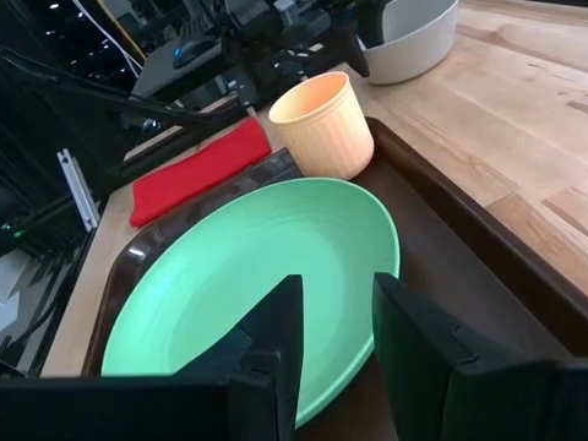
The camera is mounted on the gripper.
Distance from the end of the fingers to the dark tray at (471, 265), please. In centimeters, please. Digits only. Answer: 20
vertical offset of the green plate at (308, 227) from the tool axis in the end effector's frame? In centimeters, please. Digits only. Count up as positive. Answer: -8
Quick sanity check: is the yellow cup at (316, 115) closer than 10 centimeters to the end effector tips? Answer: nope
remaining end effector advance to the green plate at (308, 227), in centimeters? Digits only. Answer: 25
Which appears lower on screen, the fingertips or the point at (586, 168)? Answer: the fingertips
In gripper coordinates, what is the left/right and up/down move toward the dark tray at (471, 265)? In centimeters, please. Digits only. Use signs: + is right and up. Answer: 11, -7
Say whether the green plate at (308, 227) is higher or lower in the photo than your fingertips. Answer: higher
